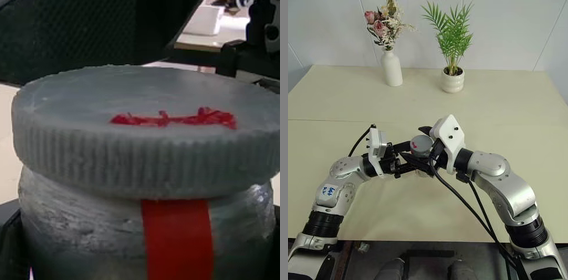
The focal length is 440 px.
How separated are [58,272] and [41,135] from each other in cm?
2.4

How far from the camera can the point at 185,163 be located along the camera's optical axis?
61mm

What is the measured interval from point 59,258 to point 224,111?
0.117ft

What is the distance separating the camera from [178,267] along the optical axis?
6.5 centimetres

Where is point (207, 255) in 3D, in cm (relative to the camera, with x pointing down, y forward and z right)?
(1.7, 6.5, 1.0)

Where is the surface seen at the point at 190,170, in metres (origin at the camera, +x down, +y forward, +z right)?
(0.004, 0.062, 0.007)

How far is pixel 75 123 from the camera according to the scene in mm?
64

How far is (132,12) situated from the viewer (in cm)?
10.8

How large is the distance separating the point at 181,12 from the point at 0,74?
5.3 centimetres

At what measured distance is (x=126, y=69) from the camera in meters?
0.10

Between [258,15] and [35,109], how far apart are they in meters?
0.08

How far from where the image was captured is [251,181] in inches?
2.62

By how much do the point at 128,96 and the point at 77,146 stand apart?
0.02 m

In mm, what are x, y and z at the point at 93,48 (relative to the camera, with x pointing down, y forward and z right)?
(-21, 105, -11)

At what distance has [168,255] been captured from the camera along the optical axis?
0.06 meters

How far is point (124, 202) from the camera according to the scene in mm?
64

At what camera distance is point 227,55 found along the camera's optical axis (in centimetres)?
13.2

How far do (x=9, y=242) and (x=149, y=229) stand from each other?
2.7 cm
